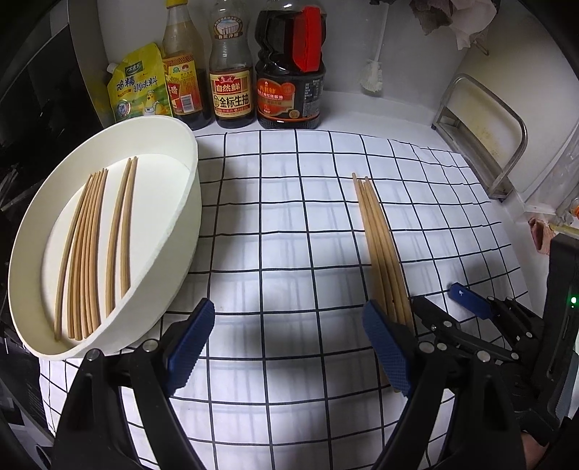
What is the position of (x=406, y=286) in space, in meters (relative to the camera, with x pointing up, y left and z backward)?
(-0.043, -0.118, -0.198)

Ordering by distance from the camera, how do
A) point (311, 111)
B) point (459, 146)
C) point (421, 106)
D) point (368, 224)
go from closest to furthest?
point (368, 224)
point (311, 111)
point (459, 146)
point (421, 106)

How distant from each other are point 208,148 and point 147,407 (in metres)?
0.289

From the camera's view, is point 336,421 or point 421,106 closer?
point 336,421

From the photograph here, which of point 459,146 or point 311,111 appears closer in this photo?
point 311,111

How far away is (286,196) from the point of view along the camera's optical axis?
24.3cm

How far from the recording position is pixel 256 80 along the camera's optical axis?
0.884 feet

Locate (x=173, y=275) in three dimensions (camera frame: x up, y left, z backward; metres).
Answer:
(-0.024, 0.085, -0.147)

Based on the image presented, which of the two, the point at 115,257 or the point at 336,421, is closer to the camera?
the point at 336,421

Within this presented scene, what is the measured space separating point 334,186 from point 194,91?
0.830ft

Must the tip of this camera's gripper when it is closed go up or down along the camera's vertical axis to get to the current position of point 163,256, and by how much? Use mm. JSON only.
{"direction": "up", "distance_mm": 26}

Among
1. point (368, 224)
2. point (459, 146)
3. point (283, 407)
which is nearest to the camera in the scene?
point (283, 407)

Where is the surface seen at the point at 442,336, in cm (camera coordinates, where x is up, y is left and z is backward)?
(-6.7, -10.9, -12.0)

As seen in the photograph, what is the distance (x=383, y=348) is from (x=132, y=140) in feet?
1.134

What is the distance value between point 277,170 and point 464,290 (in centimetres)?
25.2

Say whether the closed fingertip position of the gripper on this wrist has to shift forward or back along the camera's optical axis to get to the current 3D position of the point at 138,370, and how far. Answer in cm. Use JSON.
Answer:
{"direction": "back", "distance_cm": 7.5}

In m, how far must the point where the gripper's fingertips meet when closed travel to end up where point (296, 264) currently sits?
0.076

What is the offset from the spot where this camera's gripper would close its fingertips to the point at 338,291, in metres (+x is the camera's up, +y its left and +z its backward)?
(-0.009, -0.045, -0.063)

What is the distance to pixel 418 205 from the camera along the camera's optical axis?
0.820 feet

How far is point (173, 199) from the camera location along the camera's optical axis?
20.7 centimetres

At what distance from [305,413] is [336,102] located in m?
0.457

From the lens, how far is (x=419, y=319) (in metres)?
0.180

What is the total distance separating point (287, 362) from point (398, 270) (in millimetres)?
138

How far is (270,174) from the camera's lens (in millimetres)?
260

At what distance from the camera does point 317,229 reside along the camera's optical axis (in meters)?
0.224

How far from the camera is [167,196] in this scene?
20.9 centimetres

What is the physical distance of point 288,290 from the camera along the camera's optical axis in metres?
0.191
